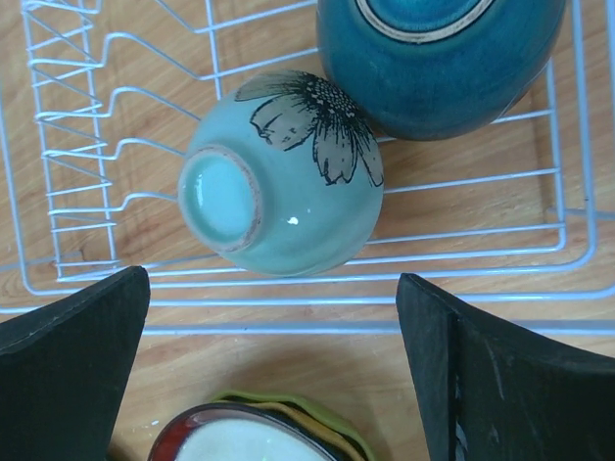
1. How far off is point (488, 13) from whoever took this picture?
16.9 cm
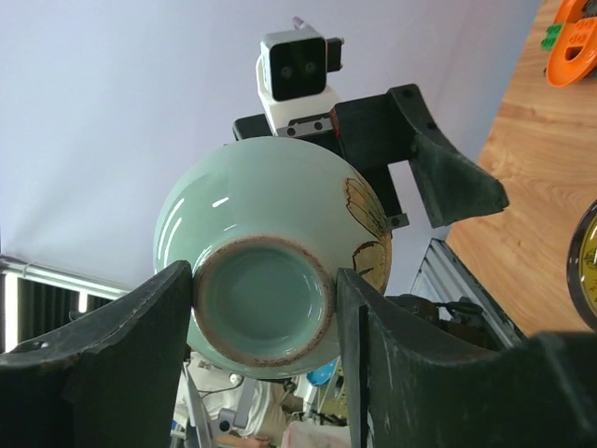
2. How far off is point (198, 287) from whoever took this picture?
14.4 cm
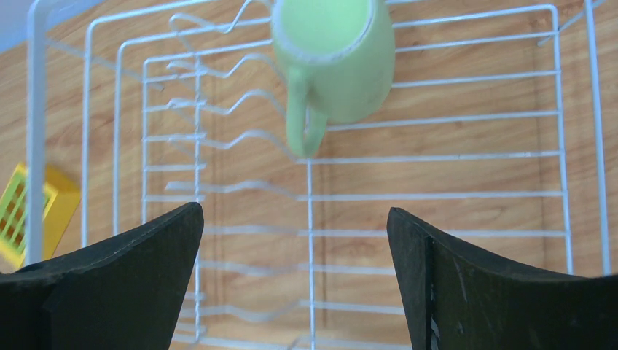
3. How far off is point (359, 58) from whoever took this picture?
17.1 cm
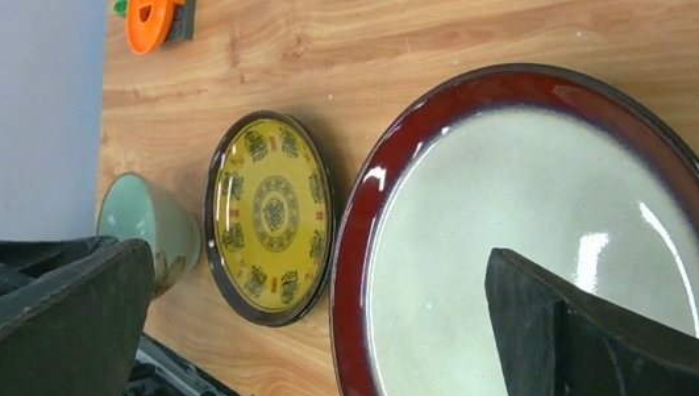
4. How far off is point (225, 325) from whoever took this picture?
47.5 cm
